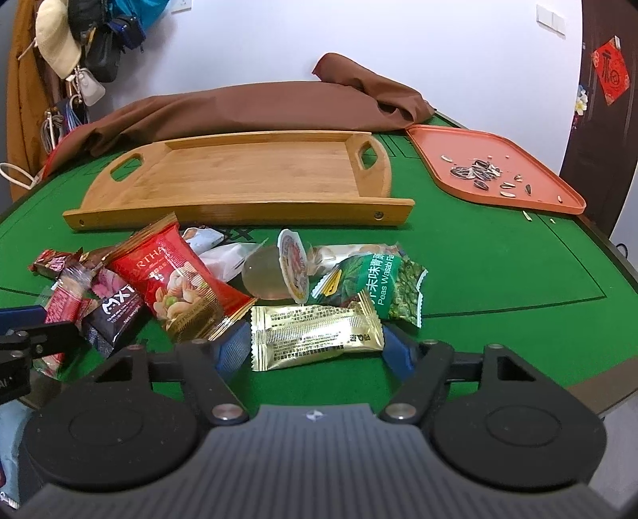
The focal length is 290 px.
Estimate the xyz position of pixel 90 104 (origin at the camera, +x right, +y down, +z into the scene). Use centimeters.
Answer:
(-72.2, -48.2, 66.0)

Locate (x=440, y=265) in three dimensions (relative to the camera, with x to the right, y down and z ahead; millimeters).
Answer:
(102, 9, 227)

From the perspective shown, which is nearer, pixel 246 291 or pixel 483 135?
pixel 246 291

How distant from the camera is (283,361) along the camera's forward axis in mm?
153

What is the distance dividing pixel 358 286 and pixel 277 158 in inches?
10.53

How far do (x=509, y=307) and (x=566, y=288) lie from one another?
8.5 centimetres

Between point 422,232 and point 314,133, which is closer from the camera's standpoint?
point 422,232

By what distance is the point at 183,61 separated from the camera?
0.887 meters

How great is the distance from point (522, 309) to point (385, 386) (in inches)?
5.19

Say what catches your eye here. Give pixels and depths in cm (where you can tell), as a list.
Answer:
- gold packet (315, 333): 15.8 cm
- clear jelly cup (279, 276)
- orange tray (518, 156): 47.7 cm
- red nut bag (176, 276): 15.9 cm

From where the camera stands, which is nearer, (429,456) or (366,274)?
(429,456)

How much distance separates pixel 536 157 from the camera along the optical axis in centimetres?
104.3

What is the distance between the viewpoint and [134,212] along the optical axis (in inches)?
10.05

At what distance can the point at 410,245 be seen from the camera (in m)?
0.249

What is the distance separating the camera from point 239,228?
0.269 metres

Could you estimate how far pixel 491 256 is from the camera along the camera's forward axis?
23.6 cm

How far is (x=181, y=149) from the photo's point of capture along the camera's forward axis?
456 mm

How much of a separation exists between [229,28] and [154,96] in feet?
1.659
